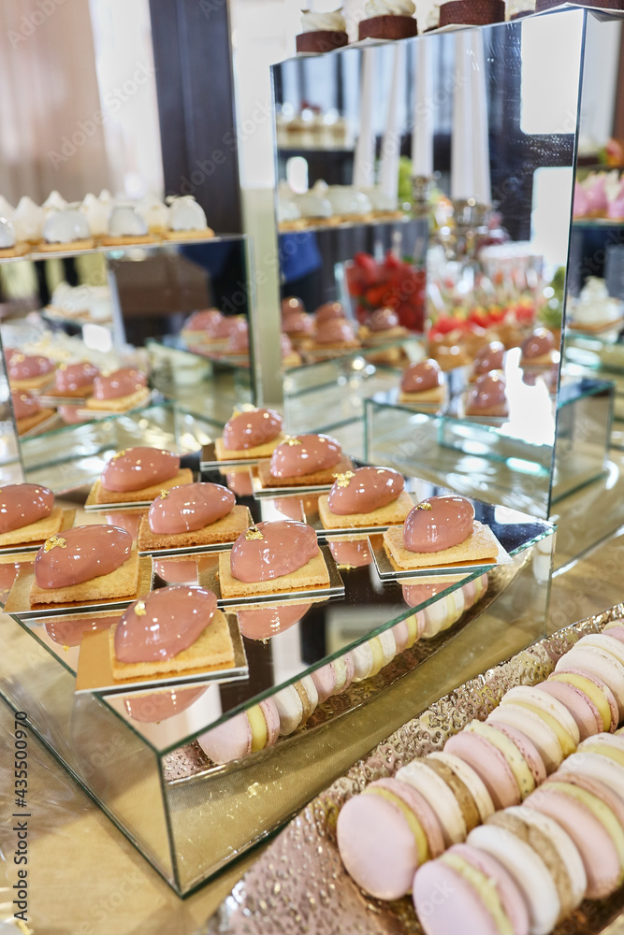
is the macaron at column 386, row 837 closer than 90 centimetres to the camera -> yes
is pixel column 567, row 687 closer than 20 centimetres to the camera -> no
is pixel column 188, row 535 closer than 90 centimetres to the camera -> yes
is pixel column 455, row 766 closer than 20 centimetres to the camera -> no
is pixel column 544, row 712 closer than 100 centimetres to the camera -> yes
